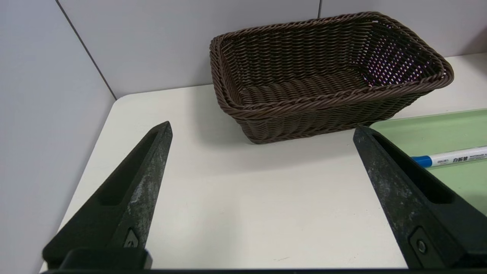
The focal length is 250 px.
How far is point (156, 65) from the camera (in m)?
0.454
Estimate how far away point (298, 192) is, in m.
0.315
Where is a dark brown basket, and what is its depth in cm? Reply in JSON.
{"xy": [317, 76], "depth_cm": 45.4}
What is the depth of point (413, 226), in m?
0.079
